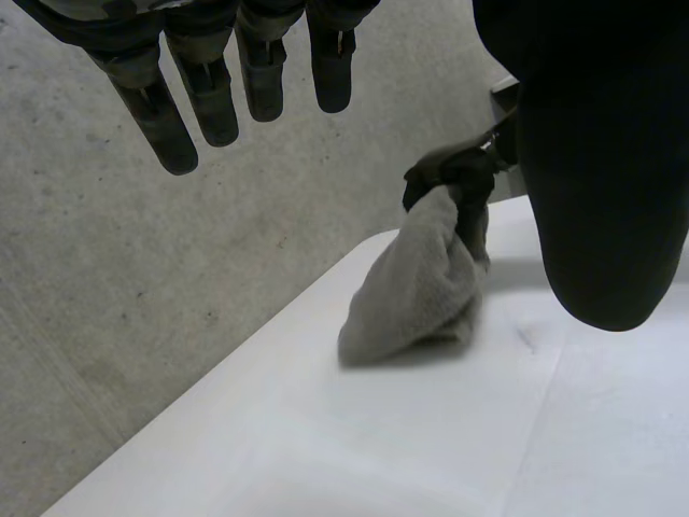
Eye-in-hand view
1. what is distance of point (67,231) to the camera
0.587 meters
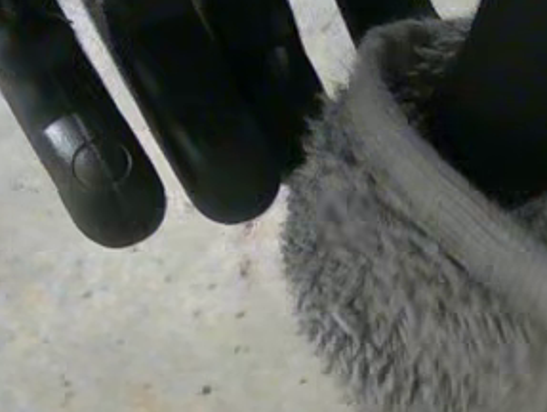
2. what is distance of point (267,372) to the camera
0.598 meters
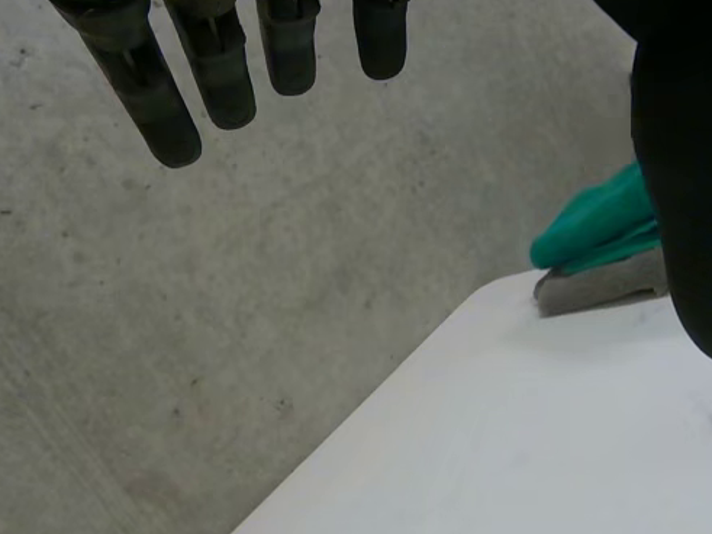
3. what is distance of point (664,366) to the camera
0.469 meters
